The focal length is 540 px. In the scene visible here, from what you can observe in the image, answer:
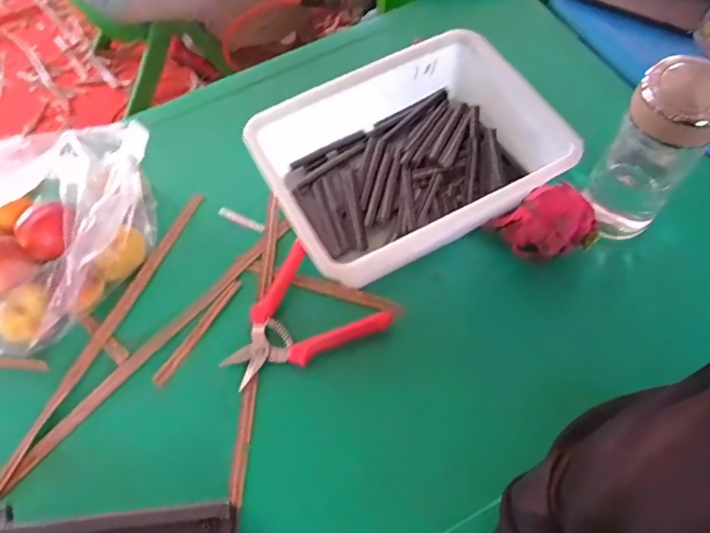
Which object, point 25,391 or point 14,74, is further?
point 14,74

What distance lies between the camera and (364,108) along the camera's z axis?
23.64 inches

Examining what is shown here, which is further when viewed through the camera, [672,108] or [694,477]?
[672,108]

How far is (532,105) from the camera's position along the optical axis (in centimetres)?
52.3

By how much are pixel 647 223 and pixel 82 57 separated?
4.722ft

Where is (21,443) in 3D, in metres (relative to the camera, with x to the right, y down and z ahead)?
(-0.279, 0.148, 0.451)

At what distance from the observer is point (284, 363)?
47.8 cm

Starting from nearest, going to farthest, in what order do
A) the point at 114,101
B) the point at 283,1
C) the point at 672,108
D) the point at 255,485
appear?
the point at 672,108 < the point at 255,485 < the point at 283,1 < the point at 114,101

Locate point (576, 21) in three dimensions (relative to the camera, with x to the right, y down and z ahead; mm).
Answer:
(267, -295, 650)

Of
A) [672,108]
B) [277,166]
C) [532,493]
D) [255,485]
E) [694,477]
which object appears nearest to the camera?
[694,477]

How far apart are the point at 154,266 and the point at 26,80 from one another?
3.872ft

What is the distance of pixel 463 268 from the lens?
1.674ft

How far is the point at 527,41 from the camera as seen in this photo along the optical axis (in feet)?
2.227

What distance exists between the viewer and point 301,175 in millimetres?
579

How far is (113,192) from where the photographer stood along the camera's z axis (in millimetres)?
466

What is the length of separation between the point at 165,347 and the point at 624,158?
0.458 metres

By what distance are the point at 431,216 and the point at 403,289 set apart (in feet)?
0.283

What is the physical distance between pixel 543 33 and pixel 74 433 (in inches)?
26.43

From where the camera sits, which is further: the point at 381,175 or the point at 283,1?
the point at 283,1

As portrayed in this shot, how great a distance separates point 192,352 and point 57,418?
0.398ft

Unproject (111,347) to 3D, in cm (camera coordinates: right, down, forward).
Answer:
(-22.1, 7.4, 49.1)

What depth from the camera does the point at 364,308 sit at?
51.0 cm

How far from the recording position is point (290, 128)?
1.921ft
